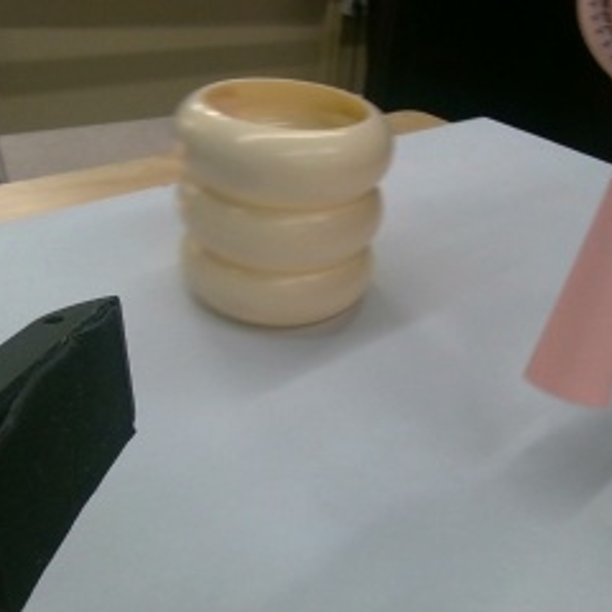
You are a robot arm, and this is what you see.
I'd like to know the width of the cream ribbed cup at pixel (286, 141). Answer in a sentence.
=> It's about 9.6 centimeters across.
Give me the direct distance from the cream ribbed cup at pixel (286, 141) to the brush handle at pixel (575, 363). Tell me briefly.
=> About 14.1 centimeters, straight-line.
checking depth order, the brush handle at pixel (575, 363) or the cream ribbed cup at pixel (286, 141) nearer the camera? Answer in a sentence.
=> That would be the brush handle.
